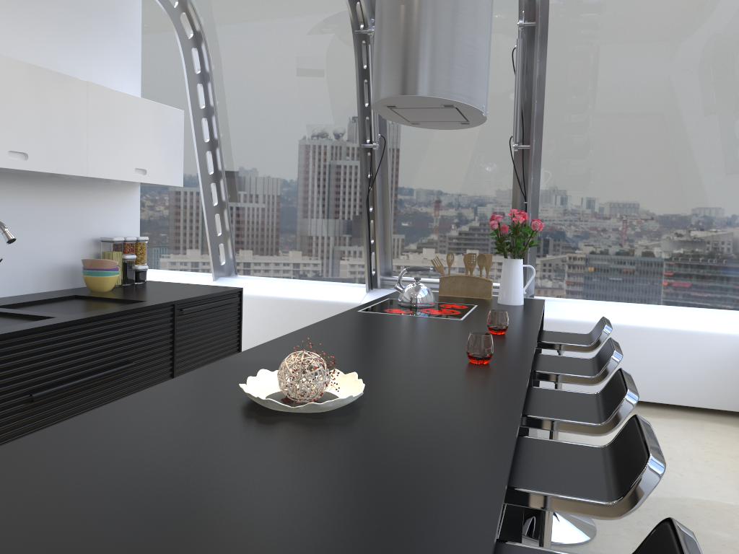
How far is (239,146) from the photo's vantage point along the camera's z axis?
231 inches

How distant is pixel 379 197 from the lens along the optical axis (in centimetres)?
550

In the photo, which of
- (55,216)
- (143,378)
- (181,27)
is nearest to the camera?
(143,378)

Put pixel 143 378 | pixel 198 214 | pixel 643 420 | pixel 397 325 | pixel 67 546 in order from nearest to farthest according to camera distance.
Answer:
pixel 67 546, pixel 643 420, pixel 397 325, pixel 143 378, pixel 198 214

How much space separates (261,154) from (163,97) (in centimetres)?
107

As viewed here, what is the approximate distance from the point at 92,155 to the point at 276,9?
237 cm

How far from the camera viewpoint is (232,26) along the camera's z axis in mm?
5415

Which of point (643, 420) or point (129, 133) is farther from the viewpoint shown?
point (129, 133)

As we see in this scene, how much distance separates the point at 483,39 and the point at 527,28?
1531mm

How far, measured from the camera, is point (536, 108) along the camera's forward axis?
16.3ft

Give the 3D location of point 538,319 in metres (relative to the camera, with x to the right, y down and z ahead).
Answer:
(0.90, 0.23, 3.42)

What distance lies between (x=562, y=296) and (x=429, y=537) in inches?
187

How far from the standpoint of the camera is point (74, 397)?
9.43ft

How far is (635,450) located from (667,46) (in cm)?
400

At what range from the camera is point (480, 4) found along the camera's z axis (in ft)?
10.5

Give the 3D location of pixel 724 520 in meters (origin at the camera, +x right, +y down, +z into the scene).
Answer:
(1.68, 1.15, 3.03)

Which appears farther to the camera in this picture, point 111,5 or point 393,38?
point 111,5

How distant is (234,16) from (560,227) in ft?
10.6

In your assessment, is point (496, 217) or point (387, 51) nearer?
point (387, 51)

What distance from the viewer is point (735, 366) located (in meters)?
4.68

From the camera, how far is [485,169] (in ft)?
17.4

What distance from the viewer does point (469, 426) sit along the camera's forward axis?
1565 millimetres

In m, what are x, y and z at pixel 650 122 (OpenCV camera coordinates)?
(2.11, -1.16, 4.81)
